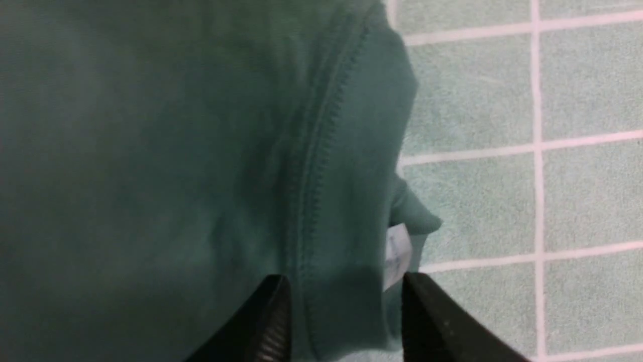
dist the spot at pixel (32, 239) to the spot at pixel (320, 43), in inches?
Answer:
4.3 inches
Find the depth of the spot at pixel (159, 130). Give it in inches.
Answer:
5.7 inches
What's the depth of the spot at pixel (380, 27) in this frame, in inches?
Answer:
5.1 inches
